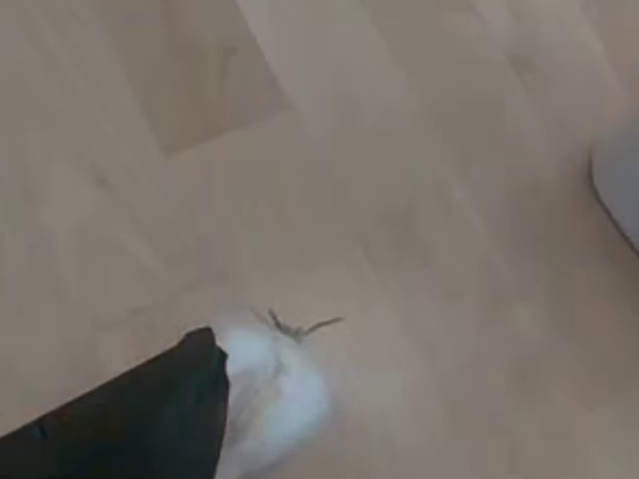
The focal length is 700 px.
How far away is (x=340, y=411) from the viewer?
23.6cm

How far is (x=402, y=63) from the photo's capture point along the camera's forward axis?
0.906 feet

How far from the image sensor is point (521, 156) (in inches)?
10.76

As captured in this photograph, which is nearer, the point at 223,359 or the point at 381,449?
the point at 223,359

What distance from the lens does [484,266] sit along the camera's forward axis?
0.846 ft

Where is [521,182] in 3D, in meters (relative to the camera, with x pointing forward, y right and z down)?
(0.270, 0.080, -0.023)

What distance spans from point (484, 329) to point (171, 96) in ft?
0.461

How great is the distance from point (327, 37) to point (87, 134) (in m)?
0.095

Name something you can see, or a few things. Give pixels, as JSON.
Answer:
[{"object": "wispy root tuft", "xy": [286, 326]}]

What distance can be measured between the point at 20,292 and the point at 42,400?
0.114ft

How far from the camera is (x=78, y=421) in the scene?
77mm

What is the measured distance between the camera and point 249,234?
9.77 inches

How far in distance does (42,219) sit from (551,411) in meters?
0.187

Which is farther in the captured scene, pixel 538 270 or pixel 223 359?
pixel 538 270

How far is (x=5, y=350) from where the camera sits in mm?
227

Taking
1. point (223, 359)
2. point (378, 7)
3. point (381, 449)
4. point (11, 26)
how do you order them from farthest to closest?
point (378, 7)
point (11, 26)
point (381, 449)
point (223, 359)

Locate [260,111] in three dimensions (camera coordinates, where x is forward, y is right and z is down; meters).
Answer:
(0.261, -0.021, -0.047)

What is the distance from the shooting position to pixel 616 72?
292 millimetres
